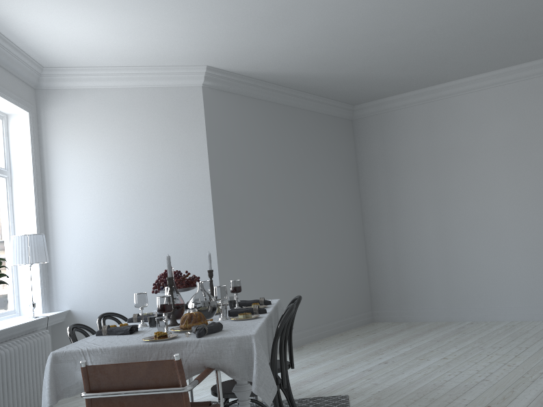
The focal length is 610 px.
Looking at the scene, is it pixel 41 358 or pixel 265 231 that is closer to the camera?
pixel 41 358

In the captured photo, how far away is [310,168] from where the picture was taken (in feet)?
27.6

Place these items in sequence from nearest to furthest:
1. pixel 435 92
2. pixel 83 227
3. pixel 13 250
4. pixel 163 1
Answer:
pixel 163 1, pixel 13 250, pixel 83 227, pixel 435 92

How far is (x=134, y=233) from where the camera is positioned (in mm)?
6509

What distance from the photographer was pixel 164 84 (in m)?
6.73

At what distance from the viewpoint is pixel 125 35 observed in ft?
18.5

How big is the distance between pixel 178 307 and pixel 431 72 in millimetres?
5234

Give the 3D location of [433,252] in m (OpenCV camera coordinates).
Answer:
(2.34, 0.71, 8.73)

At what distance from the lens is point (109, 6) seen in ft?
16.3

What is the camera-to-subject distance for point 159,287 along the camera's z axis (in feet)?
14.8

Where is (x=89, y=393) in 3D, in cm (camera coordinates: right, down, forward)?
(-82, 85, 272)

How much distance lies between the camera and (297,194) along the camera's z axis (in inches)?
319

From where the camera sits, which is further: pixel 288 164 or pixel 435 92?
pixel 435 92

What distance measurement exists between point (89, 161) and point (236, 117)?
1.81 metres

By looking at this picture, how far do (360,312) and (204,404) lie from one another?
617 centimetres

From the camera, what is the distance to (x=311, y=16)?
5.59 metres

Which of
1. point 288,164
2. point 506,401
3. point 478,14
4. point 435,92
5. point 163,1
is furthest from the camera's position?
point 435,92

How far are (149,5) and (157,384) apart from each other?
11.2 feet

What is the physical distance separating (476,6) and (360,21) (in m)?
1.09

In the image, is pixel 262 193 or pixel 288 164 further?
pixel 288 164

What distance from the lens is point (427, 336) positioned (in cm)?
746

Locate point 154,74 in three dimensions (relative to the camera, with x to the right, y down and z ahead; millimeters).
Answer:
(-1271, -1409, 6636)

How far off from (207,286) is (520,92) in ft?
17.9
